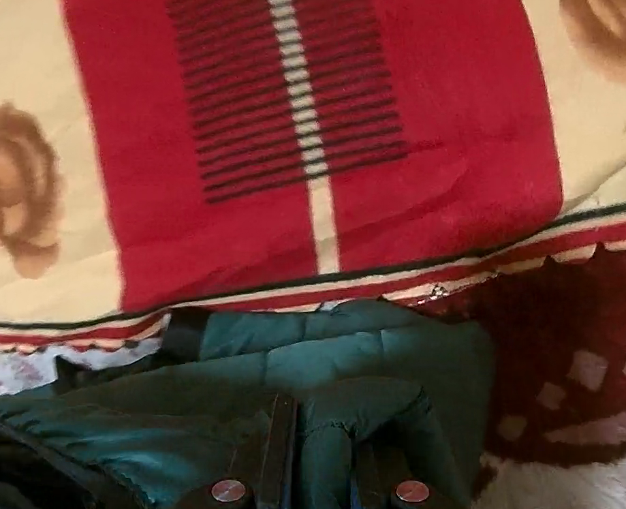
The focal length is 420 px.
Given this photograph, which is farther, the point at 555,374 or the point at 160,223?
the point at 160,223

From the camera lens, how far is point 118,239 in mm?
258

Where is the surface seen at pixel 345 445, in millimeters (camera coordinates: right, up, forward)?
(7, -41, 85)

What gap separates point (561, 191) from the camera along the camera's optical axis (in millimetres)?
203

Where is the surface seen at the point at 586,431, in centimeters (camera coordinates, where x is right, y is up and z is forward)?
(14.2, -8.6, 16.9)

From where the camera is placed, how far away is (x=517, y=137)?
0.203 m

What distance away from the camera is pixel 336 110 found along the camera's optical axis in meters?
0.219

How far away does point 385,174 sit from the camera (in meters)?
0.223

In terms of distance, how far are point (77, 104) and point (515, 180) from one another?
0.271 meters

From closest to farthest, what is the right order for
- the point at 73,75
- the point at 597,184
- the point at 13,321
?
1. the point at 597,184
2. the point at 73,75
3. the point at 13,321

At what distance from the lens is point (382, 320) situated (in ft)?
0.762

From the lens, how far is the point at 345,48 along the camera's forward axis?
20.9 cm

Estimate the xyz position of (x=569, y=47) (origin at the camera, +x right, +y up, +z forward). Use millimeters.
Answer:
(139, 118, 180)

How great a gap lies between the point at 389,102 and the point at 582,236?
0.448 ft

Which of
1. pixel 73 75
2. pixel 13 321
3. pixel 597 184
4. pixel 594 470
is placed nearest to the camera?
pixel 594 470

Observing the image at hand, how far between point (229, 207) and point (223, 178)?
0.056ft

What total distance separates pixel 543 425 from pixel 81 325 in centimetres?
30.9

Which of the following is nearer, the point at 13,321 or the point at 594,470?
the point at 594,470

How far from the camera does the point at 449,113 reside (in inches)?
8.20

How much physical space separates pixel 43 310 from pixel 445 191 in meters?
0.304

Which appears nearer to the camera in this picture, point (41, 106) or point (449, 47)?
point (449, 47)

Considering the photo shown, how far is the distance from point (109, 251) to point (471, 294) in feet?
0.769

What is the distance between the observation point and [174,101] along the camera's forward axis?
0.230 m
